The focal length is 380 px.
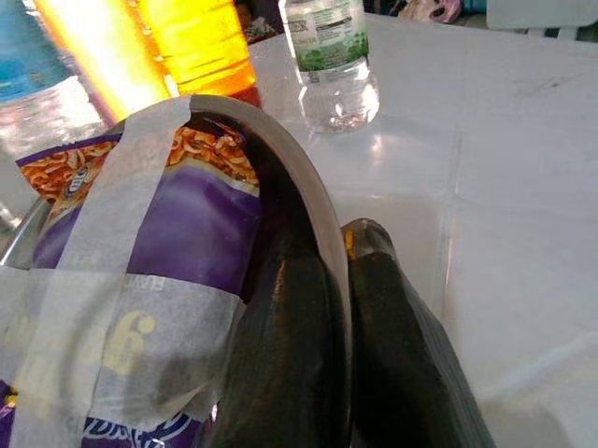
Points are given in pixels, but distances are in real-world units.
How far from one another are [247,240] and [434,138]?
0.600 feet

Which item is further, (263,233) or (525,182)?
(525,182)

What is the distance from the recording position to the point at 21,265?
0.146 meters

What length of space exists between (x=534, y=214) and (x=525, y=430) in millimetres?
97

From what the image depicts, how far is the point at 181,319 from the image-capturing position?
0.088 m

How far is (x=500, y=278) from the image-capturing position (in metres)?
0.143

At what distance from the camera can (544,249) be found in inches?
5.87

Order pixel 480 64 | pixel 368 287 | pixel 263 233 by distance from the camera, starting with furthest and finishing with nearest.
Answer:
pixel 480 64
pixel 263 233
pixel 368 287

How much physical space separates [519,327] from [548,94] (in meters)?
0.194

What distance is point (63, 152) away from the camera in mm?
127

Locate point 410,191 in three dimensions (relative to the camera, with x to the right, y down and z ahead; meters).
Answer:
(0.059, -0.015, 0.202)

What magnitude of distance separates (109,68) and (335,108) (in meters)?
0.160

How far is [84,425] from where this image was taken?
0.265 feet

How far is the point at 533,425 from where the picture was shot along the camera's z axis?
10.2 centimetres

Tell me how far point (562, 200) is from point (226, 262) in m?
0.155

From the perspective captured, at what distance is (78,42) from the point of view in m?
0.211

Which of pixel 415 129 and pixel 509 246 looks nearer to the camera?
pixel 509 246

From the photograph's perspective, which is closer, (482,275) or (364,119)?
(482,275)

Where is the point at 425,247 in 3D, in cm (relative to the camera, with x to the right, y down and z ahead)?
(5.5, 1.3, 16.6)

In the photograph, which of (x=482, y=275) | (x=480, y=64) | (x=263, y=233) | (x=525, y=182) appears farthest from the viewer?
(x=480, y=64)

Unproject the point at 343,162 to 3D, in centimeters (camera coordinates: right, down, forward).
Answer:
(2.8, -3.7, 24.9)

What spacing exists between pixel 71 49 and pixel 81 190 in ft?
0.480

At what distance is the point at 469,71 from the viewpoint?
316 mm
